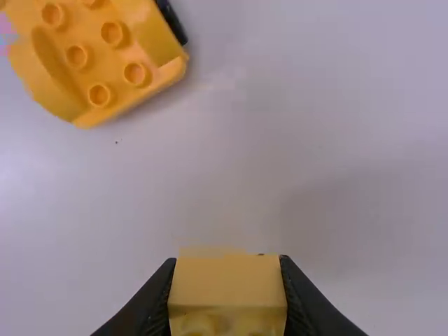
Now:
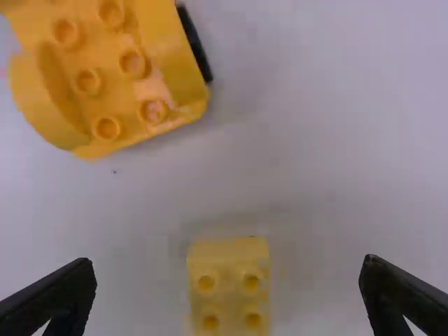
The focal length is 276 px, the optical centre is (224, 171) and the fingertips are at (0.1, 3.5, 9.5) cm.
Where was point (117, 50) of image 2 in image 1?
[98, 24]
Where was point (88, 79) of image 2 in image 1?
[77, 53]
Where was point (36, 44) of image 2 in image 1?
[31, 30]
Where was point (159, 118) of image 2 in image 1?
[144, 81]
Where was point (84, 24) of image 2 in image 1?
[67, 6]
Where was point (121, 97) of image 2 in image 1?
[108, 65]
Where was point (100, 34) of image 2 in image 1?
[82, 13]
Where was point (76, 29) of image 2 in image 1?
[61, 11]
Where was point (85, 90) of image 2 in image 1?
[76, 63]
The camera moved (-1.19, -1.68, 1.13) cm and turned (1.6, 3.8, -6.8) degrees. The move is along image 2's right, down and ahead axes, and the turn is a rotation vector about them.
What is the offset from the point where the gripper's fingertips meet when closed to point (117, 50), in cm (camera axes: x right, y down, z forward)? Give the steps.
In image 1: (98, 24)
Lens distortion: small
With the camera's turn undone = (98, 24) rotated by (-1.6, -3.8, 6.8) degrees = (96, 14)
Parallax in y = 14 - 50 = -36 px
Pixels from centre = 14 - 171 = -157 px
Depth = (focal length · move down - pixels from centre · move ahead) / parallax = (276 · (-1.68) - (-157) · 1.13) / (-36) = (-463.68 - (-177.41)) / (-36) = -286.27 / (-36) = 8.0 cm
Right of the camera = (x - centre x) · depth / focal length = (117 - 224) · 8.0 / 276 = -3.1 cm
Down from the camera = (y - centre y) · depth / focal length = (50 - 171) · 8.0 / 276 = -3.5 cm
Offset = (right, down, depth) - fingertips = (-3.1, -3.5, 8.0) - (0.1, 3.5, 9.5) = (-3.2, -7.0, -1.5) cm
Would the fingertips close on that exact spot? no
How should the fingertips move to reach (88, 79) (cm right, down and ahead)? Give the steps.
In image 1: (77, 53)
Lens distortion: small
With the camera's turn undone = (77, 53) rotated by (-1.6, -3.8, 6.8) degrees = (70, 40)
Parallax in y = 40 - 79 = -39 px
Pixels from centre = 40 - 171 = -131 px
Depth = (focal length · move down - pixels from centre · move ahead) / parallax = (276 · (-1.68) - (-131) · 1.13) / (-39) = (-463.68 - (-148.03)) / (-39) = -315.65 / (-39) = 8.1 cm
Right of the camera = (x - centre x) · depth / focal length = (88 - 224) · 8.1 / 276 = -4.0 cm
Down from the camera = (y - centre y) · depth / focal length = (79 - 171) · 8.1 / 276 = -2.7 cm
Offset = (right, down, depth) - fingertips = (-4.0, -2.7, 8.1) - (0.1, 3.5, 9.5) = (-4.1, -6.2, -1.4) cm
Would the fingertips close on that exact spot? no
